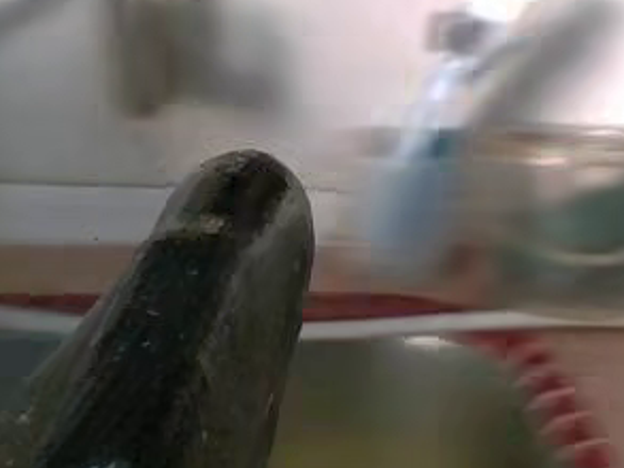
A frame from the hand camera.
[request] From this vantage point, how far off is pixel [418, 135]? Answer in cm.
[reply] 44.5 centimeters
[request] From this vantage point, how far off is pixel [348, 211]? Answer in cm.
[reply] 47.4 centimeters
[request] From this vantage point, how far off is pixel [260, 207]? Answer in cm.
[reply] 9.1 centimeters
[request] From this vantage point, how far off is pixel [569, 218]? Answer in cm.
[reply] 41.2 centimeters
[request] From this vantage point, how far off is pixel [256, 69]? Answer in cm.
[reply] 48.8 centimeters
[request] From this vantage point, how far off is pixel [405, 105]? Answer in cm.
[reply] 50.0 centimeters
